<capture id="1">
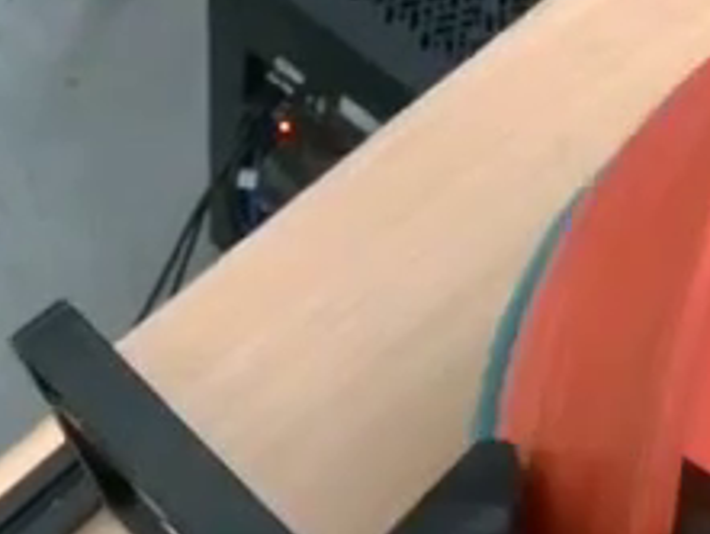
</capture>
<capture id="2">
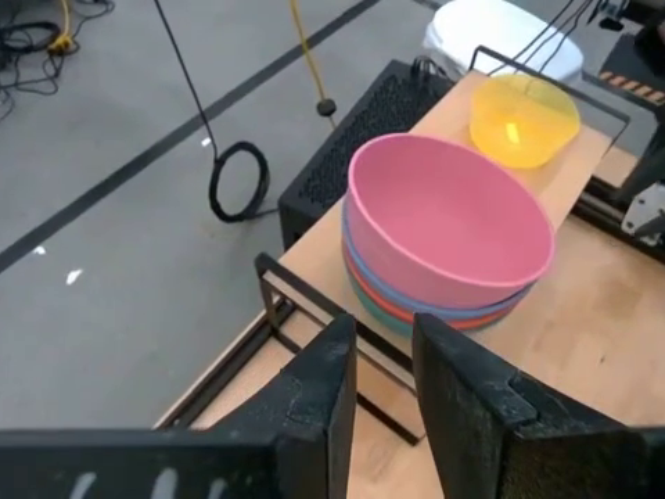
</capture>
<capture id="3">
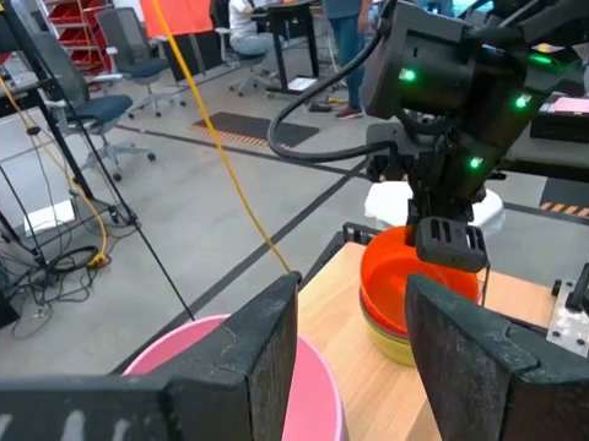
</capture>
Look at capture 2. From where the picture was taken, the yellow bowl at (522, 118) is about 51.0 centimetres away.
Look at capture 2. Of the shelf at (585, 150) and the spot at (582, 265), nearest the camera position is the shelf at (585, 150).
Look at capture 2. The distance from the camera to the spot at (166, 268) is 152.6 centimetres.
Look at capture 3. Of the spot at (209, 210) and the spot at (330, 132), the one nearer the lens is the spot at (209, 210).
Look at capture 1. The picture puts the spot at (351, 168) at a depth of 22.0 centimetres.
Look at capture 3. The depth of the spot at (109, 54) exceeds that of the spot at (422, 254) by 415.3 centimetres.
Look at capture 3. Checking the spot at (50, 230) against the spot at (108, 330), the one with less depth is the spot at (108, 330).
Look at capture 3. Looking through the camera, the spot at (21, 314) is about 214.1 centimetres away.
